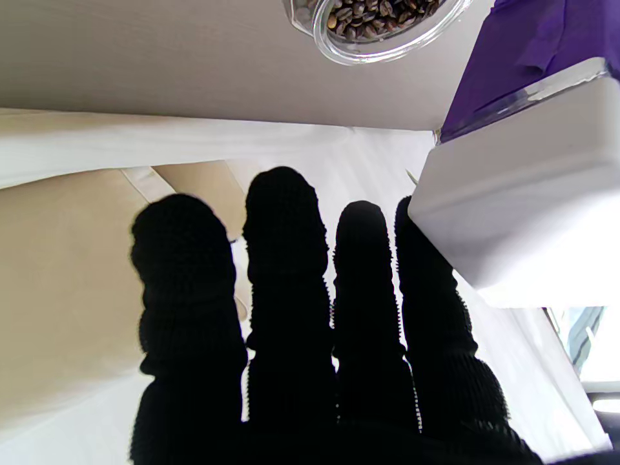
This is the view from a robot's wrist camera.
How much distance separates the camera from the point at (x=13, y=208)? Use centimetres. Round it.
about 35 cm

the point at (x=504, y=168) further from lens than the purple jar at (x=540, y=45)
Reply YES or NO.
NO

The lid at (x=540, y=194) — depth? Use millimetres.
about 75 mm

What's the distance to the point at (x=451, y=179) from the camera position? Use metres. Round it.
about 0.09 m

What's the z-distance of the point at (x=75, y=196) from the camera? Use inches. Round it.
about 15 in

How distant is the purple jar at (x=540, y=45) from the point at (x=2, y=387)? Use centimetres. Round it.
about 41 cm

